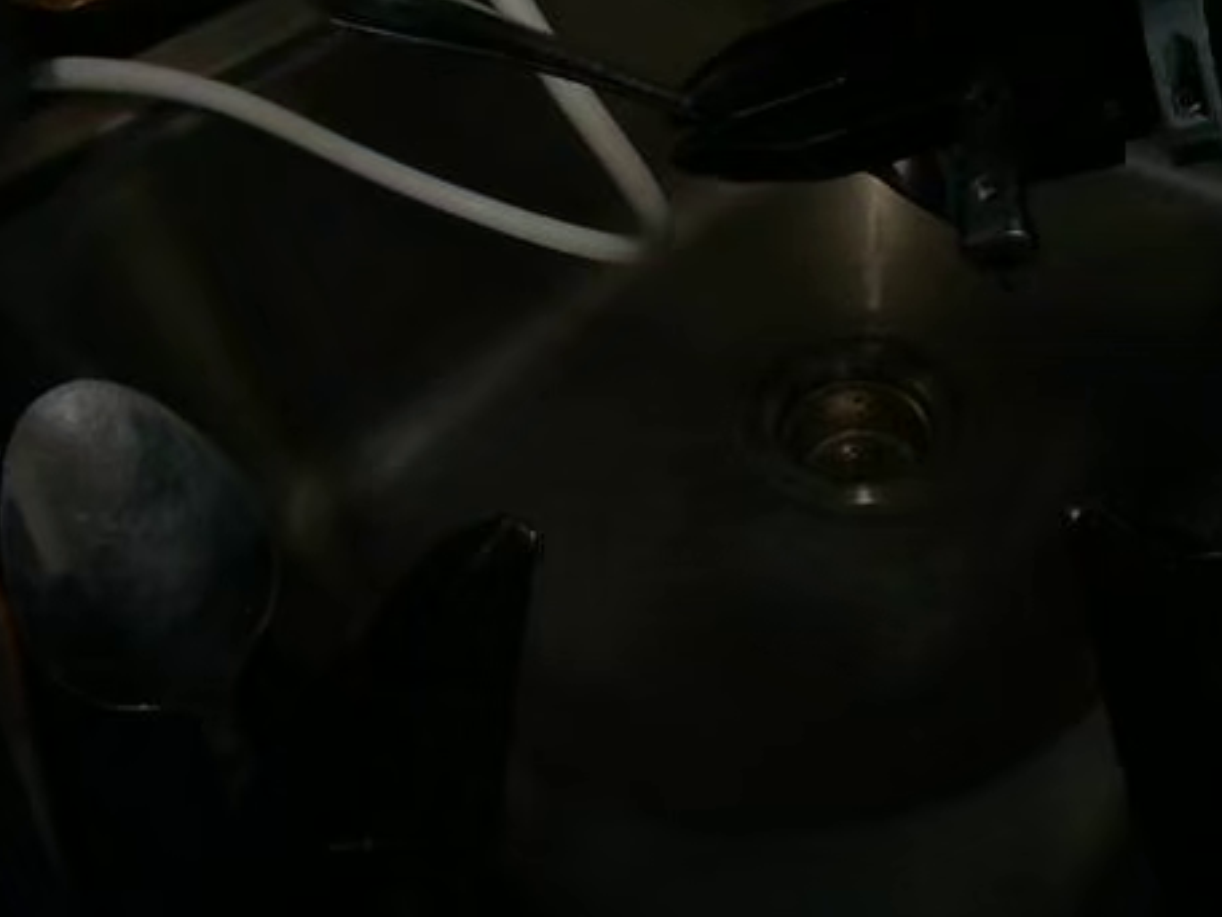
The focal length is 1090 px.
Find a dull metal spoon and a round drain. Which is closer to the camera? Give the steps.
Dull metal spoon: at (127, 526), depth ≈ 18.7 cm
Round drain: at (856, 422), depth ≈ 51.1 cm
Compare the depths: 18.7 < 51.1
Answer: dull metal spoon
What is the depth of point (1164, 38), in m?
0.174
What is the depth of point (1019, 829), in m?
0.359
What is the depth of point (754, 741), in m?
0.400
